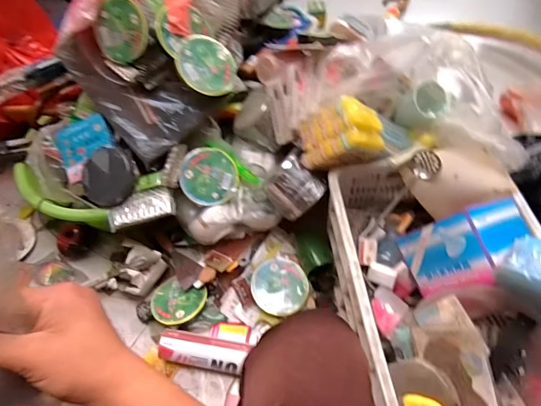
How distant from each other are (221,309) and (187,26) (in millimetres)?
664

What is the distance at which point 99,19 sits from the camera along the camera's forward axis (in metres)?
0.832

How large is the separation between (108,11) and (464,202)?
867 mm

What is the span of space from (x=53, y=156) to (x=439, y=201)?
3.118ft

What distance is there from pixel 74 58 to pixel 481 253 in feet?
3.208

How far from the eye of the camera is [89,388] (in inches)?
10.40

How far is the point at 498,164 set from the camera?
30.22 inches

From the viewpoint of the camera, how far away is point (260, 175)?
0.948 m

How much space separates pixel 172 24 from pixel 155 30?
0.045m

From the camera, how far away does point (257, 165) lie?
0.959 meters

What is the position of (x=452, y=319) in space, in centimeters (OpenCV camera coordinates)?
(29.6, 19.0, 62.2)

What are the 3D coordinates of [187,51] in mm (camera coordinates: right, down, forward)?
(-184, -337, 838)

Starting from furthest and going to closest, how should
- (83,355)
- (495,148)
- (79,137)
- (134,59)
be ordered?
(79,137), (134,59), (495,148), (83,355)

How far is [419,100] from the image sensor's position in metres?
0.840

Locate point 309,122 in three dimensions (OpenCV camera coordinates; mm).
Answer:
(85, -177, 833)

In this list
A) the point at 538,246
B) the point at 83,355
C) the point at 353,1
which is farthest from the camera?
the point at 353,1

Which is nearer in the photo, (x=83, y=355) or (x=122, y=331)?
(x=83, y=355)

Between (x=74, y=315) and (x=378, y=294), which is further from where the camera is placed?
(x=378, y=294)

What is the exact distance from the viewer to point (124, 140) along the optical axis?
92.9cm

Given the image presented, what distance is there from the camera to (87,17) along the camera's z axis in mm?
810

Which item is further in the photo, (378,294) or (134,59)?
(134,59)

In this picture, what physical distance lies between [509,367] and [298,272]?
18.18 inches

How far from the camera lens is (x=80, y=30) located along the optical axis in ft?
2.716
